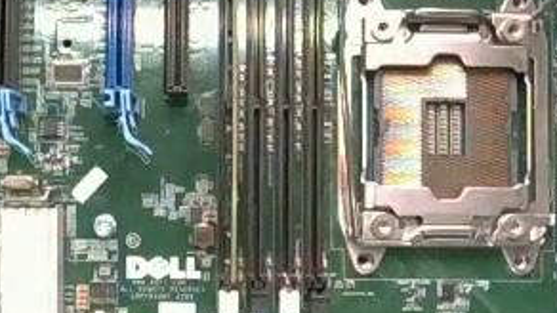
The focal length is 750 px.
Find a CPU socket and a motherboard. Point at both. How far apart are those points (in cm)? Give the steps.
CPU socket: at (441, 86), depth ≈ 26.7 cm
Motherboard: at (288, 168), depth ≈ 26.6 cm
Difference across the image ≈ 6.2 cm
Depth difference = 26.7 − 26.6 = 0.1 cm
Distance = √(difference across the image² + depth difference²) = √(6.2² + 0.1²) = 6.2 cm
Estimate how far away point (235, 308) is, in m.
0.252
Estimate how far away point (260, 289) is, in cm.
25.8
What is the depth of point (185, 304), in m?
0.267
